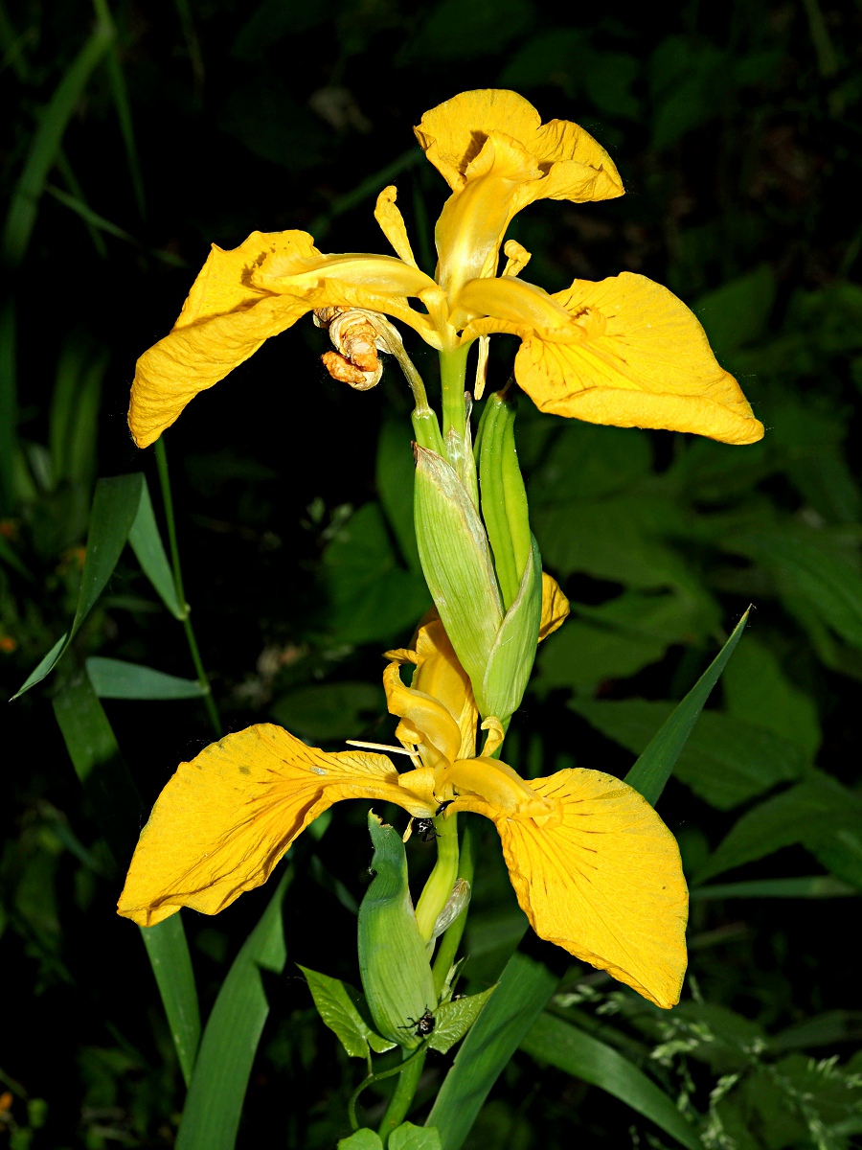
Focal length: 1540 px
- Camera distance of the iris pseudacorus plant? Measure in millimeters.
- About 241 millimeters.
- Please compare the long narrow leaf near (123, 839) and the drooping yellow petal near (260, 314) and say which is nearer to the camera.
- The nearer one is the drooping yellow petal.
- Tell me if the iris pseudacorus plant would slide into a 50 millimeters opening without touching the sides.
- no
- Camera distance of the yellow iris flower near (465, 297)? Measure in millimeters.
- Its depth is about 255 millimeters.
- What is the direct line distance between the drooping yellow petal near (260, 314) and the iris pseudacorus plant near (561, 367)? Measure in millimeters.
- Around 47 millimeters.
